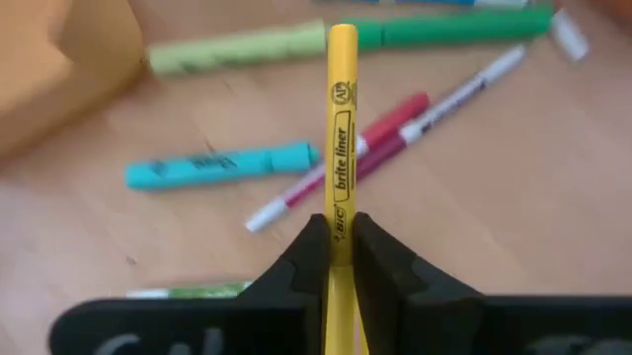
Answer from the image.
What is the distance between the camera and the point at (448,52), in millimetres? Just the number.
202
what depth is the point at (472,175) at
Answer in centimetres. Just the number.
19
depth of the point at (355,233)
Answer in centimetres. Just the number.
9
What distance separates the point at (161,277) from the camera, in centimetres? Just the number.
21
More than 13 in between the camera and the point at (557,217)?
nope
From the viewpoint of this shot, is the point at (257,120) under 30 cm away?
yep
